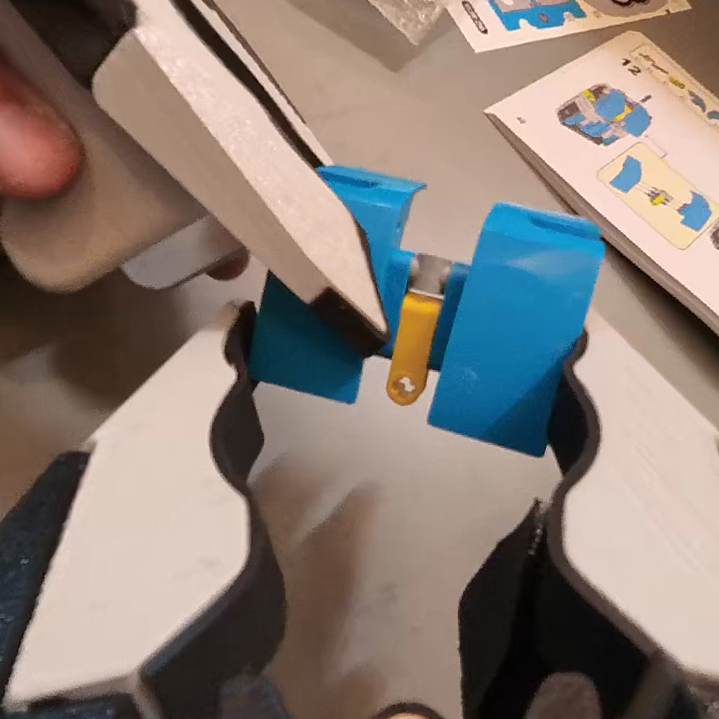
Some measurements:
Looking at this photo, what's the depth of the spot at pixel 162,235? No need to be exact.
5 inches
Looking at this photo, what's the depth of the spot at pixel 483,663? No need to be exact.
7 inches
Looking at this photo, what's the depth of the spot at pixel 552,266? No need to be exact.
4 inches
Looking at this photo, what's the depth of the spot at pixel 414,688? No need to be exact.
7 inches
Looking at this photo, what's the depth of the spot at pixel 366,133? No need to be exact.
10 inches
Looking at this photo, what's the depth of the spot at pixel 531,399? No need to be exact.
5 inches
